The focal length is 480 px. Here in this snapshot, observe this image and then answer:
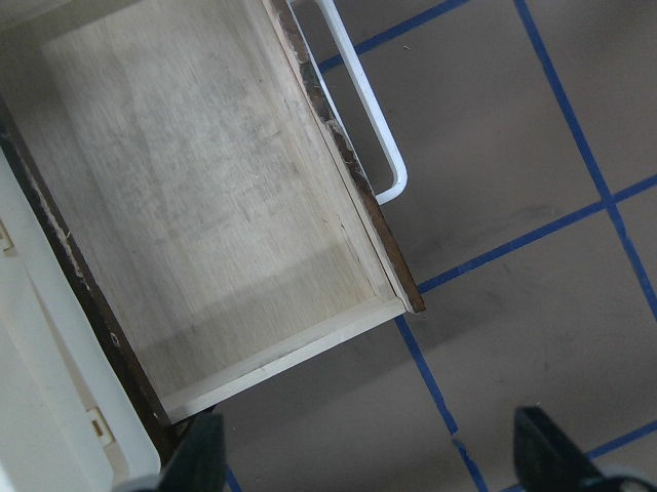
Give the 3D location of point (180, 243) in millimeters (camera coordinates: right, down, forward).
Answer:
(-115, -3, 367)

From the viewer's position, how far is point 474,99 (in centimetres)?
46.7

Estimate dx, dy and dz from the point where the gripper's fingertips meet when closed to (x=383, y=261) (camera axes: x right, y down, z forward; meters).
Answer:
(0.025, -0.048, 0.168)

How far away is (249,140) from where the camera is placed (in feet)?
1.202

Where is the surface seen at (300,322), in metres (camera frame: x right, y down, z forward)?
(-0.023, 0.059, 0.376)

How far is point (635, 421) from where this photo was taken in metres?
0.489

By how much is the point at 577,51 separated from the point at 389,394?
388mm

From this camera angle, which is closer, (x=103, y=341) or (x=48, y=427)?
(x=48, y=427)

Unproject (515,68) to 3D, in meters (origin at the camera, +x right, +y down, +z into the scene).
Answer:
(0.181, -0.175, 0.464)

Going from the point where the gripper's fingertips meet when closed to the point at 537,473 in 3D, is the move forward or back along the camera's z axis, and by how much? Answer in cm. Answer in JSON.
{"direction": "back", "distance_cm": 3.2}

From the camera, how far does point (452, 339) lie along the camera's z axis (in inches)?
19.21

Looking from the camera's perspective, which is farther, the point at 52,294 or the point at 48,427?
the point at 52,294

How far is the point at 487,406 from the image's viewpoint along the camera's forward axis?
0.493m

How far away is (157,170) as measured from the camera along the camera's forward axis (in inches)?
14.32

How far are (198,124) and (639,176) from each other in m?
0.419

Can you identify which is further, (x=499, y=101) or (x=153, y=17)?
(x=499, y=101)

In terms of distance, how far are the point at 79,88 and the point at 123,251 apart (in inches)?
5.03

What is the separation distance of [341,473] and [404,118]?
1.226 feet

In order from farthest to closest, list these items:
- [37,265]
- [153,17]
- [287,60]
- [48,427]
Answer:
1. [153,17]
2. [287,60]
3. [37,265]
4. [48,427]

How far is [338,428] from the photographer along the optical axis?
0.500 metres

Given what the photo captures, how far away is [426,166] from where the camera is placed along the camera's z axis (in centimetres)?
47.5

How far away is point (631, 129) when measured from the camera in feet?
1.525

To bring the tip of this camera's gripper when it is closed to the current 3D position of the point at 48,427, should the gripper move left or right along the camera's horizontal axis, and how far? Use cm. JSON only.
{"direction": "left", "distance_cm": 15.1}

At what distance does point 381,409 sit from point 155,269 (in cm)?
27.4

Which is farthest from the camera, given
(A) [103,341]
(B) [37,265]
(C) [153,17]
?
(C) [153,17]

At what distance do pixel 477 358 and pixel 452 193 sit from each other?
0.171m

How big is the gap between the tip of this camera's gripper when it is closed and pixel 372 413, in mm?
358
